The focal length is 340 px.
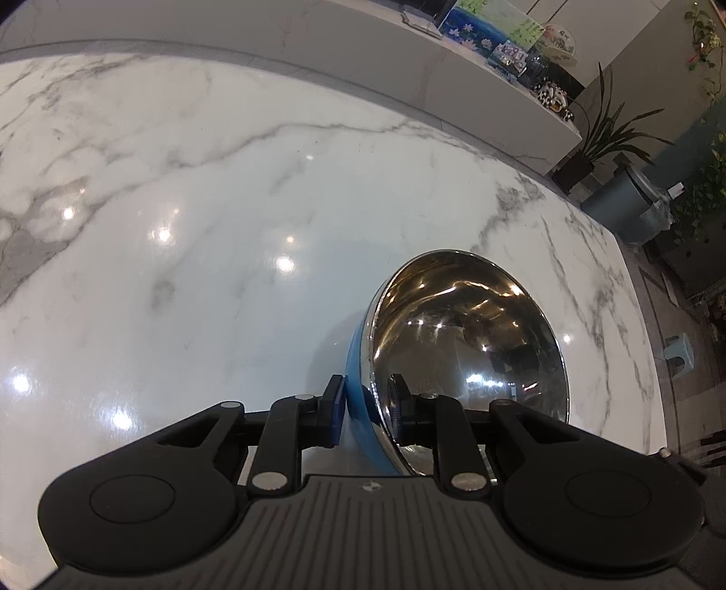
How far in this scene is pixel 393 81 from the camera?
1088mm

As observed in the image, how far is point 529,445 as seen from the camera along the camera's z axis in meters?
0.069

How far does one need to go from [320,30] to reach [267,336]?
121.0cm

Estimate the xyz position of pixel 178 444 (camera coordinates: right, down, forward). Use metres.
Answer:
(-0.050, 0.037, 0.073)

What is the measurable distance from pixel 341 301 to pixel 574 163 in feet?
5.545

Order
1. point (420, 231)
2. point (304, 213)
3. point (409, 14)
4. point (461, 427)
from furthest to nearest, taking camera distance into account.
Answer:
point (409, 14), point (420, 231), point (304, 213), point (461, 427)

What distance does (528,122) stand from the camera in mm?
1172

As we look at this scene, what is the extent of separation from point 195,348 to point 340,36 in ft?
4.016

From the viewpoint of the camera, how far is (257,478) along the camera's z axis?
6.0cm

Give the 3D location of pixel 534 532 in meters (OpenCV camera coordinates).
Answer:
(0.028, 0.039, 0.043)

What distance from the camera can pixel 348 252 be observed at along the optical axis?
0.232m

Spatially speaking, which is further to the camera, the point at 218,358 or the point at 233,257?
the point at 233,257

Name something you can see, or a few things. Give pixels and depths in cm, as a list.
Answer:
- glossy white grey-veined marble tabletop [218,218]: 20.1 cm

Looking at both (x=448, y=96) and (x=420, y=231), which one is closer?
(x=420, y=231)

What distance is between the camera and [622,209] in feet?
4.228

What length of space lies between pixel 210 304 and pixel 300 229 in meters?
0.081

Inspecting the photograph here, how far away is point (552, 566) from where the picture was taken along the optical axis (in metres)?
0.035

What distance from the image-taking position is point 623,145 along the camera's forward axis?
1126mm
